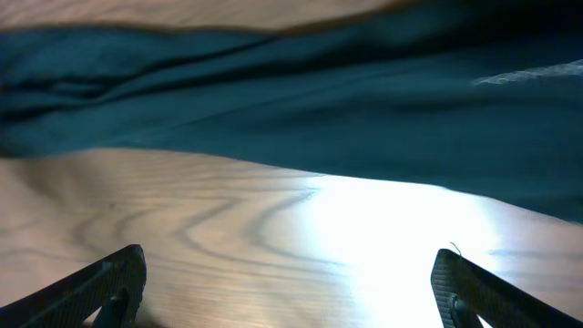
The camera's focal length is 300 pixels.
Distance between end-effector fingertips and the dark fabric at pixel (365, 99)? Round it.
15 cm
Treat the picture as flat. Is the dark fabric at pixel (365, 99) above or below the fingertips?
above
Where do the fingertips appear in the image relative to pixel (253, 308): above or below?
above
